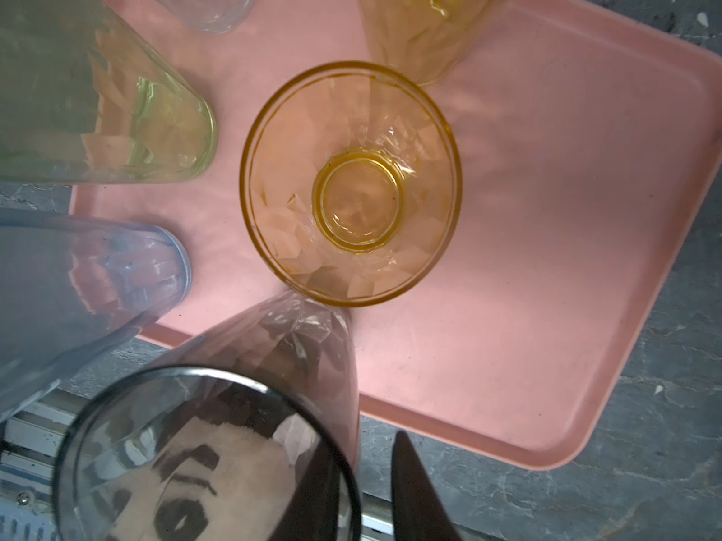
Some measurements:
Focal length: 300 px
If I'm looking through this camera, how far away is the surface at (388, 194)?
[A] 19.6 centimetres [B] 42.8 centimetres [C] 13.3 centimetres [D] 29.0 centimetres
[A]
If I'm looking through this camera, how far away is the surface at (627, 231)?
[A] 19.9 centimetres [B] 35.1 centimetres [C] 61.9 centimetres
[A]
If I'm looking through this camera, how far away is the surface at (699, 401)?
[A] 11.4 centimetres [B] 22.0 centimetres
[B]
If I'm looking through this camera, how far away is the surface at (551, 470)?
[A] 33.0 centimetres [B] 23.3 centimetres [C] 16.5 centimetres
[B]
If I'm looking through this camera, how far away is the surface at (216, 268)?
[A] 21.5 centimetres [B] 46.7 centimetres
[A]
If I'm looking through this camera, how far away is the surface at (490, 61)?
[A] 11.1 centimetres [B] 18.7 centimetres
[B]
